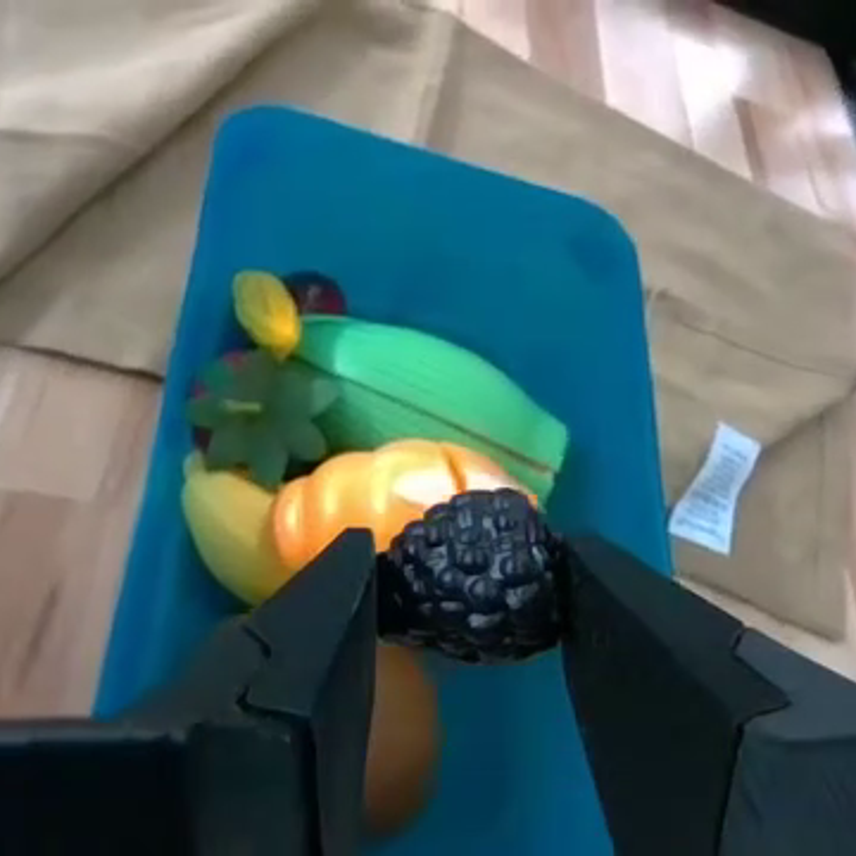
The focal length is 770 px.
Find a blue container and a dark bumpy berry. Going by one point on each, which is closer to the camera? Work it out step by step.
Blue container: at (469, 257), depth ≈ 24.5 cm
Dark bumpy berry: at (469, 567), depth ≈ 10.1 cm
Compare the depths: 10.1 < 24.5
Answer: dark bumpy berry
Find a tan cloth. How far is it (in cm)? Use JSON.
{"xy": [1, 227], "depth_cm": 22.6}
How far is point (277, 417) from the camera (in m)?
0.200
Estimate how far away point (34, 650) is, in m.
0.195
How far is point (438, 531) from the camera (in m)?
0.105
